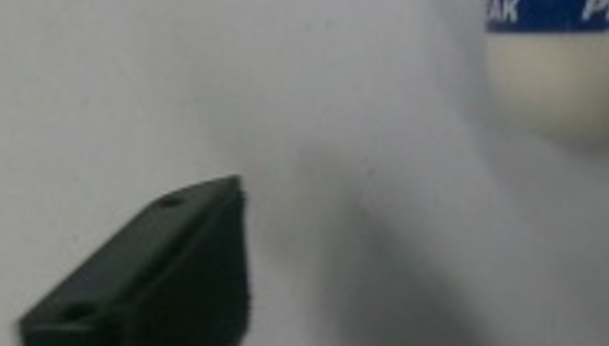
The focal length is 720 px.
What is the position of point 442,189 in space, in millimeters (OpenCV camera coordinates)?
(22, 3, 113)

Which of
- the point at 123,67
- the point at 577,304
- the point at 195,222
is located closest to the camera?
the point at 195,222

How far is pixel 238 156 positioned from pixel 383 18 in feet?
0.11

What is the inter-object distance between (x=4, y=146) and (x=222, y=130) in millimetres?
38

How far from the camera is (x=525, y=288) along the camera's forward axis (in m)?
0.11

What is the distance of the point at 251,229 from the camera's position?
121mm

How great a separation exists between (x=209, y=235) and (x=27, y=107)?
0.204 feet

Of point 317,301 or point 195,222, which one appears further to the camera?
point 317,301

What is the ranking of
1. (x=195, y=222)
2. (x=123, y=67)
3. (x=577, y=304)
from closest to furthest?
(x=195, y=222) → (x=577, y=304) → (x=123, y=67)

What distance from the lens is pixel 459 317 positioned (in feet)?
0.37

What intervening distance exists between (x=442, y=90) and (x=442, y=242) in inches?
0.95

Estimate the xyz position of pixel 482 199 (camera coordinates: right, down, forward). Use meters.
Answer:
(0.028, 0.004, 0.111)

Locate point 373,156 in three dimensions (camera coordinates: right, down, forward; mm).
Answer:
(11, -3, 116)

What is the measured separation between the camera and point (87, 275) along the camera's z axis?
73 millimetres

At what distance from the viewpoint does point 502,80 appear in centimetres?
9.4

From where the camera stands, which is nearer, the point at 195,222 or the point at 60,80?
the point at 195,222

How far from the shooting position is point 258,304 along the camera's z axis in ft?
0.39

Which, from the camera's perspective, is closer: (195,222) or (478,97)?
(195,222)

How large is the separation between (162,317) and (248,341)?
0.05m

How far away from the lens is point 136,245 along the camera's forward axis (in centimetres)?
7.8

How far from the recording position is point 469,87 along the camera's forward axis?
0.11m

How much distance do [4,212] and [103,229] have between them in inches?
0.69

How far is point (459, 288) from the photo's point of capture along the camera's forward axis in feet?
0.37
